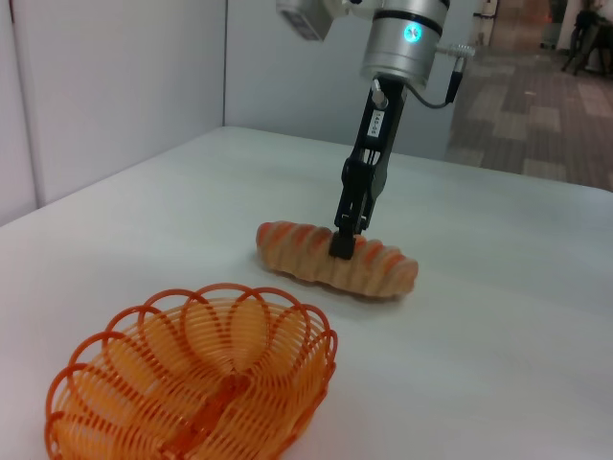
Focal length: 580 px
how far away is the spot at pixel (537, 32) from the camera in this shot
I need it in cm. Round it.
approximately 441 centimetres
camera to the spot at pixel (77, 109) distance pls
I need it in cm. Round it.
approximately 59 centimetres
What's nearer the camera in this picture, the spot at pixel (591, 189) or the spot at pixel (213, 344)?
the spot at pixel (213, 344)
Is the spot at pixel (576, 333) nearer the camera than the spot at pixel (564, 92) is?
yes
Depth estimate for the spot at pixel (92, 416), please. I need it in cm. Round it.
approximately 30 centimetres
